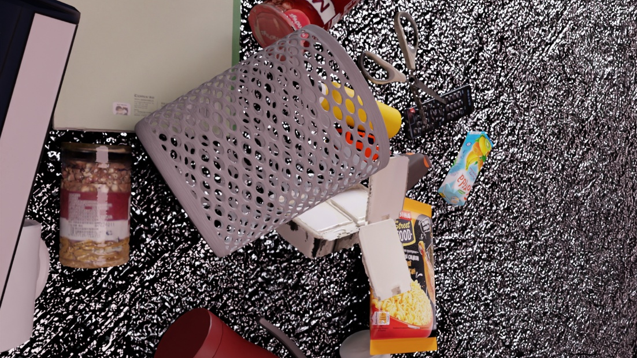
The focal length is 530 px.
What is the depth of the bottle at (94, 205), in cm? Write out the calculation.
Edges: (96, 144), (93, 268)
True size ~ 10.9 cm
Size in pixels = sqrt((96 - 93)**2 + (268 - 144)**2) = 124 px
Distance = focal length * true size / size in pixels = 530 * 10.9 / 124 = 46.6 cm
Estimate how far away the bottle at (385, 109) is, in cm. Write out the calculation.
Edges: (324, 92), (401, 127)
True size ~ 10.7 cm
Size in pixels = sqrt((401 - 324)**2 + (127 - 92)**2) = 85 px
Distance = focal length * true size / size in pixels = 530 * 10.7 / 85 = 66.7 cm
